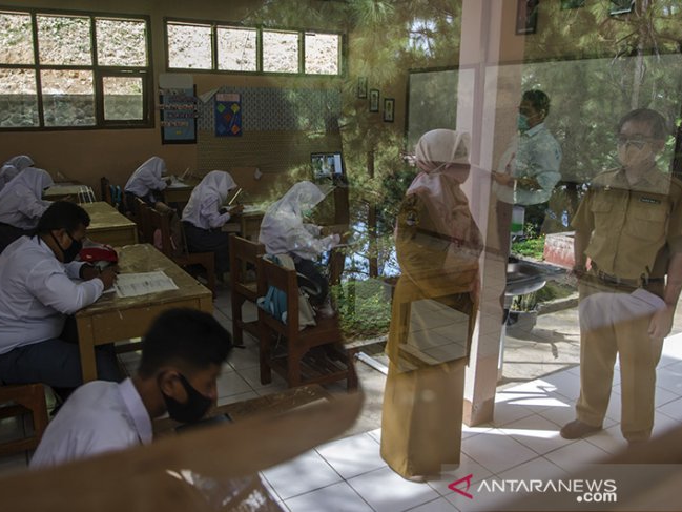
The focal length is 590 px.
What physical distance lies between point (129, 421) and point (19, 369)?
1.15m

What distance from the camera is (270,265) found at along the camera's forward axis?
2.31 metres

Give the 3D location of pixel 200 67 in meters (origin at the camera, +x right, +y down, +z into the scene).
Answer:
(-1.19, -1.59, 4.98)

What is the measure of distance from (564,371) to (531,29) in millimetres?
1300

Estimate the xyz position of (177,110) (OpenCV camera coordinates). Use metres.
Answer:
(-1.39, -1.23, 4.99)

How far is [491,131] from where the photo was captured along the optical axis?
5.90ft

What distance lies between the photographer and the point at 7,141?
4416mm

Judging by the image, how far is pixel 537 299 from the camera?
2.69 meters

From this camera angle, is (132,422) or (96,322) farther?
(96,322)

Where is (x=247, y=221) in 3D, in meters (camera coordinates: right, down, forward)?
(-0.61, -0.23, 3.86)

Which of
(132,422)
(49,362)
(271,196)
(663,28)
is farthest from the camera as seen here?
(271,196)

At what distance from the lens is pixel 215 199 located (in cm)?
360

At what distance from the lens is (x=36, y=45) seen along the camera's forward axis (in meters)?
4.39

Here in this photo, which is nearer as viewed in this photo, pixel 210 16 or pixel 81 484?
pixel 81 484

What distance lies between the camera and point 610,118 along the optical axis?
2.18 metres

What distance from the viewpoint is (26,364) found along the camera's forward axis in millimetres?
1694

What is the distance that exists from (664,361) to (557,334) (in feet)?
1.47

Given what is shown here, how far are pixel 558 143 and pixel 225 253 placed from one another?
2.10 metres

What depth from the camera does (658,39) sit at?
2.27 metres

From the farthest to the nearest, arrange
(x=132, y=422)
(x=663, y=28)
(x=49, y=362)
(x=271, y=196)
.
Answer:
(x=271, y=196) > (x=663, y=28) > (x=49, y=362) > (x=132, y=422)

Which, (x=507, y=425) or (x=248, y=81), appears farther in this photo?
(x=248, y=81)

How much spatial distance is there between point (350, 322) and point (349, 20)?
1770mm

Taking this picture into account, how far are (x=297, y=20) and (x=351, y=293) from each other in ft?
8.25
